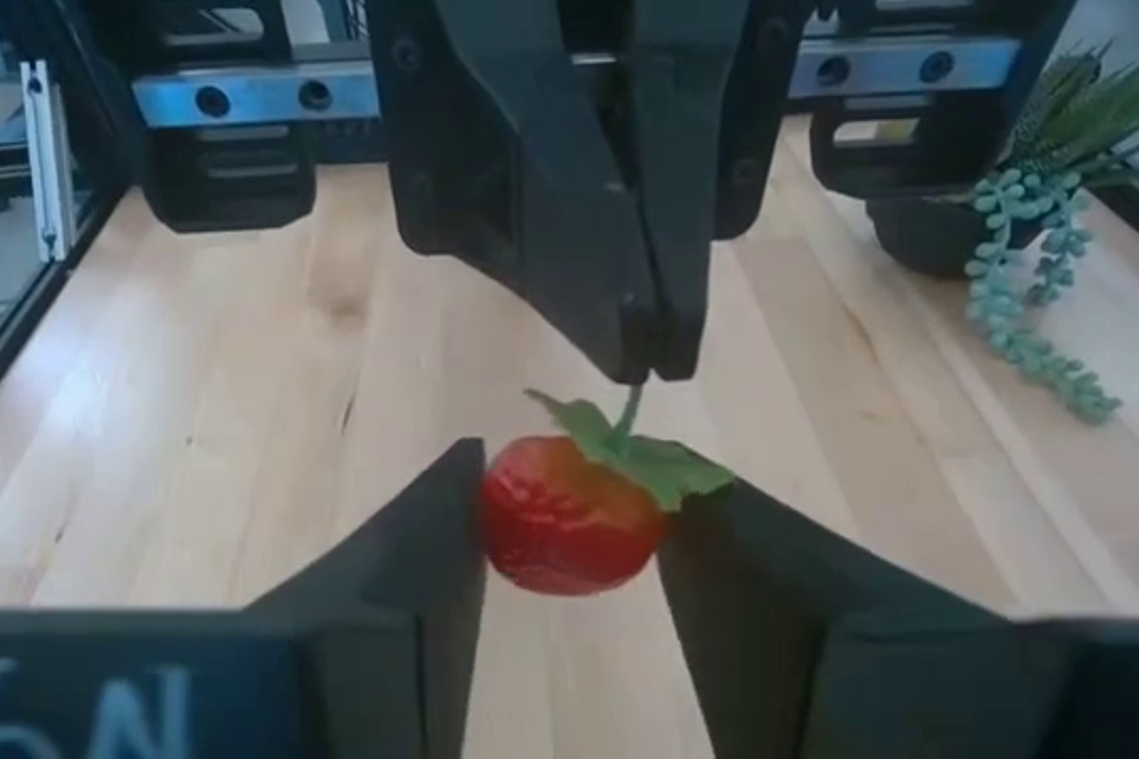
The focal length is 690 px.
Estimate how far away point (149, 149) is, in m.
0.14
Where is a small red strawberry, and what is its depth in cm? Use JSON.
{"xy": [585, 485], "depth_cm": 9.3}
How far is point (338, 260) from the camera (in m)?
0.47
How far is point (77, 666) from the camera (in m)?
0.03
